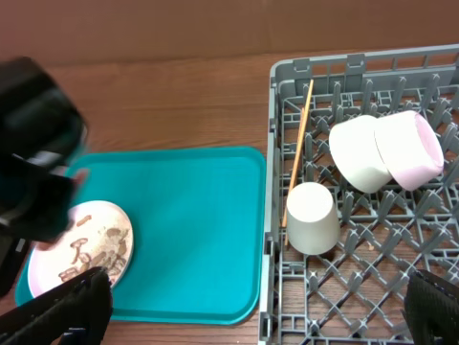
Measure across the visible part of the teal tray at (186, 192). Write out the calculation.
True span ≈ 30.7 cm
Edge pixels: (166, 150), (166, 321)
Span in the image = 321 − 150 = 171 px
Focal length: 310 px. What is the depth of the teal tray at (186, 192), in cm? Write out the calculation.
Distance from the camera = focal length × true span / span in the image = 310 × 30.7 / 171 = 55.7 cm
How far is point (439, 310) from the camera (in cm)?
7.8
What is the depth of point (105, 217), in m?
0.56
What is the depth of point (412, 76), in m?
0.56
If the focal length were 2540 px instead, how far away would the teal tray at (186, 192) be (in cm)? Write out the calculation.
Distance from the camera = focal length × true span / span in the image = 2540 × 30.7 / 171 = 456.0 cm
